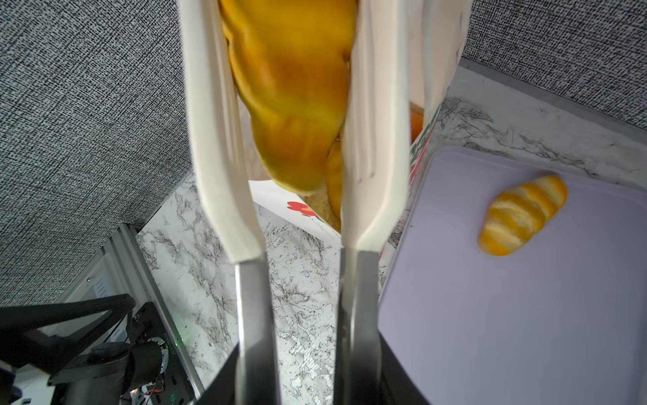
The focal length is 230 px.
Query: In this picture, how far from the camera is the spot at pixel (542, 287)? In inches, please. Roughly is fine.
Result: About 11 inches.
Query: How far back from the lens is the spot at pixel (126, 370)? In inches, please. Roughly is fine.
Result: About 14 inches.
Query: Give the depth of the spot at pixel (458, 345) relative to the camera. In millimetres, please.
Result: About 298 millimetres.
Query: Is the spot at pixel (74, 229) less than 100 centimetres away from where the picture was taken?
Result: Yes.
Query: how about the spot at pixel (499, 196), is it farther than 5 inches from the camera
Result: Yes.
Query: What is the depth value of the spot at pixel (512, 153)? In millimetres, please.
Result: About 346 millimetres.
